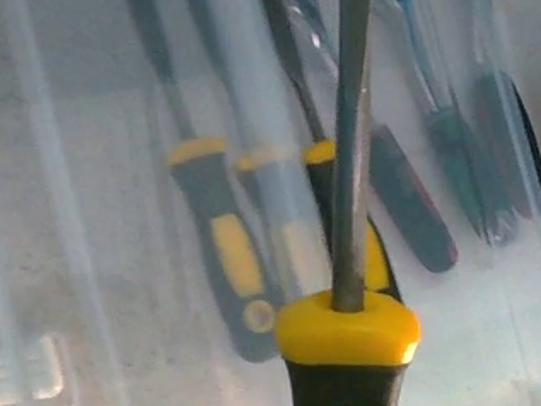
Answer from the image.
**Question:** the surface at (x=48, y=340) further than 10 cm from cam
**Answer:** yes

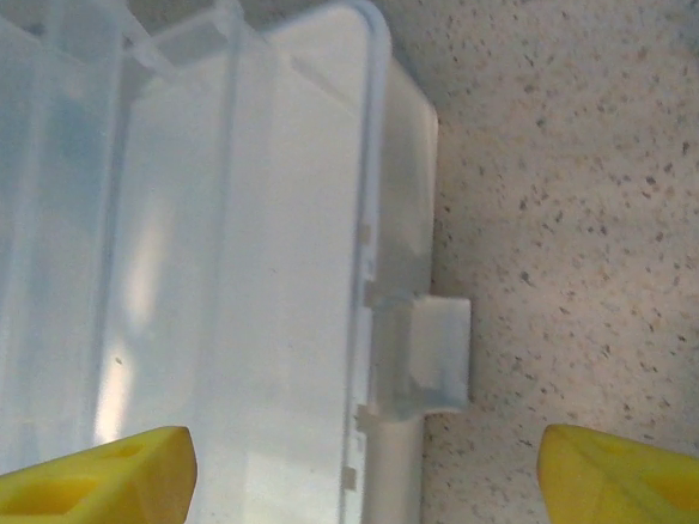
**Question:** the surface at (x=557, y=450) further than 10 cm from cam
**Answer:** no

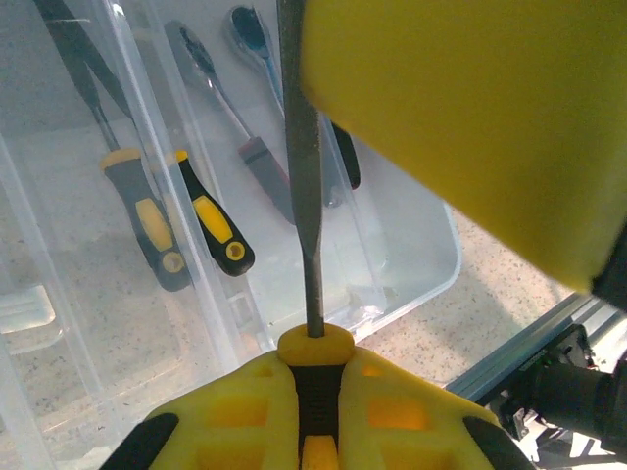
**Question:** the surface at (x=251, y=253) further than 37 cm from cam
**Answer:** no

